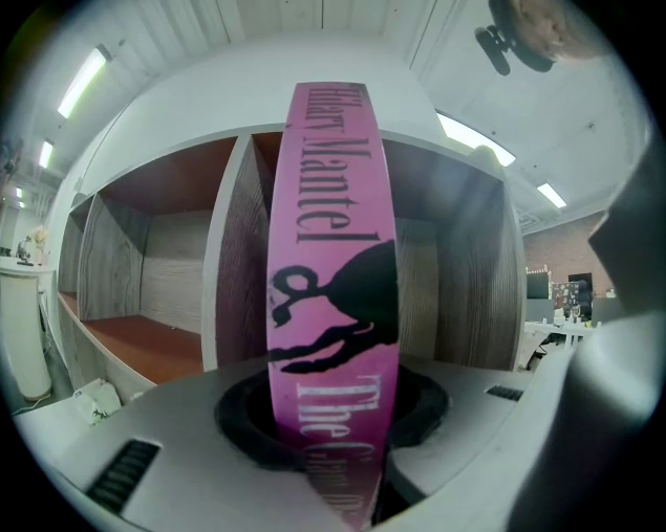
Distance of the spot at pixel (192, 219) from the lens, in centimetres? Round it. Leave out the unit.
22

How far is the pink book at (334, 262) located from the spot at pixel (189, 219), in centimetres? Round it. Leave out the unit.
31

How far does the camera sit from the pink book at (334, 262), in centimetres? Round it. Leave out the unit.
6

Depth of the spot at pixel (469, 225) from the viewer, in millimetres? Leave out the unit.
163

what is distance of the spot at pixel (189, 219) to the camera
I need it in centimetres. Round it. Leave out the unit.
22

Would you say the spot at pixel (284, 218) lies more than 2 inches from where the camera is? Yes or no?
Yes

